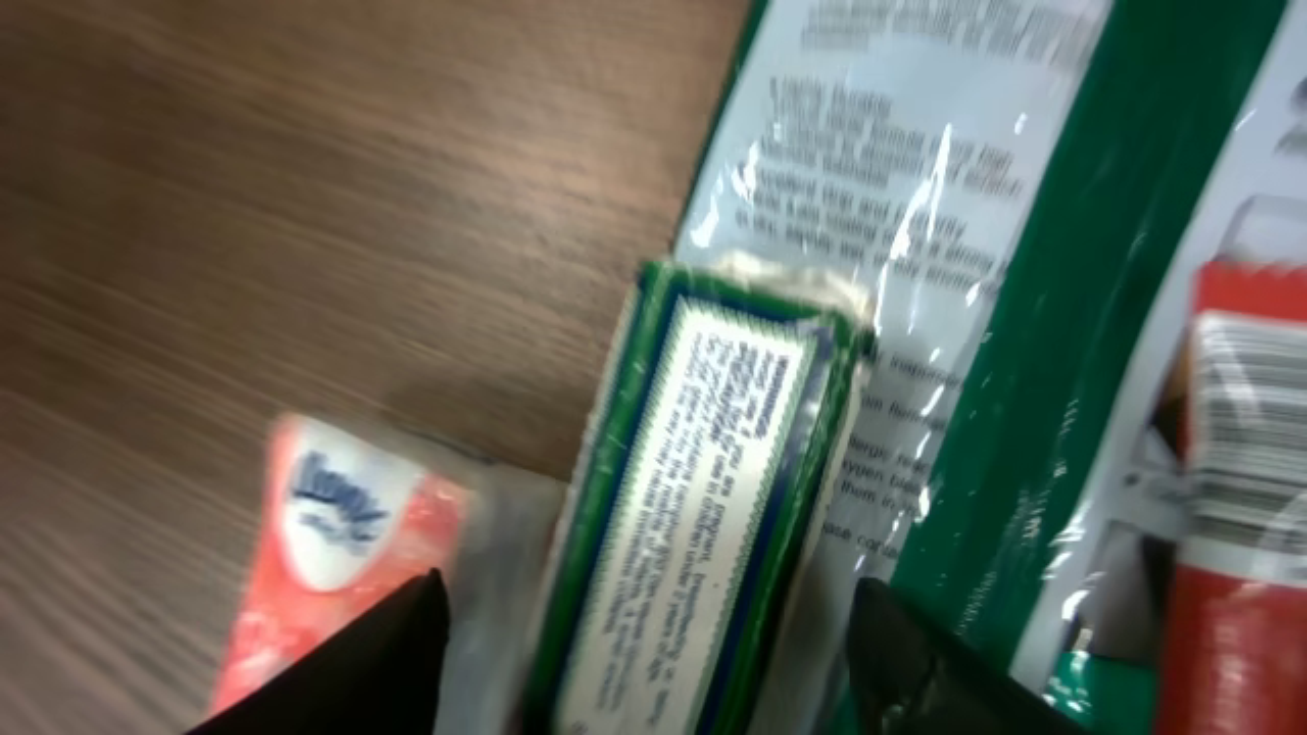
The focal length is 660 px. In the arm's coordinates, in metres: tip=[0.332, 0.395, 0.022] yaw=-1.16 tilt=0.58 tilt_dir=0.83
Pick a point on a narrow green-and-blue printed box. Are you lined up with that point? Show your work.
Narrow green-and-blue printed box: pixel (695, 491)
Where the gripper would land: (645, 608)
Gap right in the picture ≈ 0.009 m
Gap up in the picture ≈ 0.017 m
Picture right, in the arm's axes = (cos(yaw), sin(yaw)) = (cos(-1.16), sin(-1.16)) = (0.399, -0.917)
Picture up, in the arm's axes = (-sin(yaw), cos(yaw)) = (0.917, 0.399)
Move = gap right × picture right + gap up × picture up = 0.009 × (0.399, -0.917) + 0.017 × (0.917, 0.399) = (0.019, -0.001) m
Goal = tip + move = (0.332, 0.395) + (0.019, -0.001) = (0.351, 0.394) m
Length of the move = √(0.019² + (-0.001)²) = 0.019 m
Lined up (within 0.02 m)? 0.019 < 0.02, so yes
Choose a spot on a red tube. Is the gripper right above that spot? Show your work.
Red tube: pixel (1236, 513)
Where the gripper would land: (645, 608)
Gap right in the picture ≈ 0.075 m
Gap up in the picture ≈ 0.015 m
Picture right, in the arm's axes = (cos(yaw), sin(yaw)) = (cos(-1.16), sin(-1.16)) = (0.399, -0.917)
Picture up, in the arm's axes = (-sin(yaw), cos(yaw)) = (0.917, 0.399)
Move = gap right × picture right + gap up × picture up = 0.075 × (0.399, -0.917) + 0.015 × (0.917, 0.399) = (0.044, -0.063) m
Goal = tip + move = (0.332, 0.395) + (0.044, -0.063) = (0.376, 0.332) m
Length of the move = √(0.044² + (-0.063)²) = 0.077 m
Lined up (within 0.02 m)? 0.077 ≥ 0.02, so no
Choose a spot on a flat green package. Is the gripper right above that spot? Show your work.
Flat green package: pixel (1022, 307)
Where the gripper would land: (645, 608)
Gap right in the picture ≈ 0.054 m
Gap up in the picture ≈ 0.044 m
Picture right, in the arm's axes = (cos(yaw), sin(yaw)) = (cos(-1.16), sin(-1.16)) = (0.399, -0.917)
Picture up, in the arm's axes = (-sin(yaw), cos(yaw)) = (0.917, 0.399)
Move = gap right × picture right + gap up × picture up = 0.054 × (0.399, -0.917) + 0.044 × (0.917, 0.399) = (0.062, -0.032) m
Goal = tip + move = (0.332, 0.395) + (0.062, -0.032) = (0.394, 0.363) m
Length of the move = √(0.062² + (-0.032)²) = 0.070 m
Lined up (within 0.02 m)? 0.070 ≥ 0.02, so no
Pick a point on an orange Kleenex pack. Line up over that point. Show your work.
Orange Kleenex pack: pixel (317, 540)
Where the gripper would land: (645, 608)
Gap right in the picture ≈ -0.059 m
Gap up in the picture ≈ 0.006 m
Picture right, in the arm's axes = (cos(yaw), sin(yaw)) = (cos(-1.16), sin(-1.16)) = (0.399, -0.917)
Picture up, in the arm's axes = (-sin(yaw), cos(yaw)) = (0.917, 0.399)
Move = gap right × picture right + gap up × picture up = -0.059 × (0.399, -0.917) + 0.006 × (0.917, 0.399) = (-0.018, 0.056) m
Goal = tip + move = (0.332, 0.395) + (-0.018, 0.056) = (0.314, 0.451) m
Length of the move = √((-0.018)² + 0.056²) = 0.059 m
Lined up before moving (within 0.02 m)? 0.059 ≥ 0.02, so no
